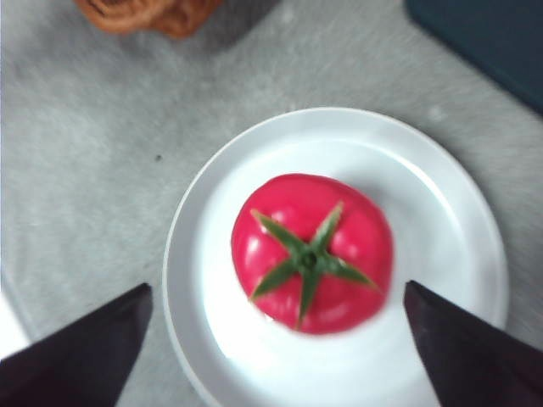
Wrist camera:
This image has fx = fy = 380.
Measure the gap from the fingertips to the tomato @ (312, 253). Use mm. The fingertips are 47 mm from the tomato @ (312, 253).
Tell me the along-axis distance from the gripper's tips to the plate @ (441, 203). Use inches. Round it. 4 in ahead.
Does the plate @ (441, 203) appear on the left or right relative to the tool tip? That's right.
